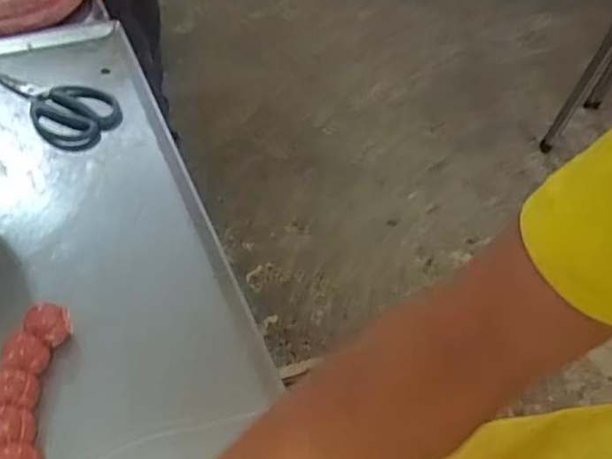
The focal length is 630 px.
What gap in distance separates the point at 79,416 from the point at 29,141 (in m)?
0.32

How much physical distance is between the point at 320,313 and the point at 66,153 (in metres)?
0.99

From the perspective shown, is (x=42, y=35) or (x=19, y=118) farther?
(x=42, y=35)

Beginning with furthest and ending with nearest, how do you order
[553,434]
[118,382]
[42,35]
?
[42,35] → [118,382] → [553,434]

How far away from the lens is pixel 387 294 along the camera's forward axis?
165.5 centimetres

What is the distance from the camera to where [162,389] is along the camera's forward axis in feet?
2.33

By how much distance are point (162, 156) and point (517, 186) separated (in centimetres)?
145.7

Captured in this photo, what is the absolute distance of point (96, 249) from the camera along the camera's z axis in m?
0.66

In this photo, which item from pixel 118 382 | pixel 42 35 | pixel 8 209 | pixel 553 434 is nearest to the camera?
pixel 553 434

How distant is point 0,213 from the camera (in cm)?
61.8

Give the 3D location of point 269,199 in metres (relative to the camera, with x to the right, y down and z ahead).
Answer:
(-0.133, -0.092, 2.058)

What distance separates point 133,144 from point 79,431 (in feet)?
1.09

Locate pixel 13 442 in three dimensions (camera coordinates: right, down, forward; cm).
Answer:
(-21.4, 15.5, 42.5)

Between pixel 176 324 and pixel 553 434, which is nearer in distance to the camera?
pixel 553 434

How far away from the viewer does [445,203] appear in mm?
1853

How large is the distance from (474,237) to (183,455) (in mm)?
1278

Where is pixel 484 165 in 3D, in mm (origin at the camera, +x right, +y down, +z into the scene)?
(507, -179, 1959)

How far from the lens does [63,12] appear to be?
0.85m

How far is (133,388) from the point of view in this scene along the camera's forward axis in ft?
2.29

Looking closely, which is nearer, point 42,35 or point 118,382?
point 118,382

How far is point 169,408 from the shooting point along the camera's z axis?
0.72m

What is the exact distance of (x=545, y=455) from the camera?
48.2cm
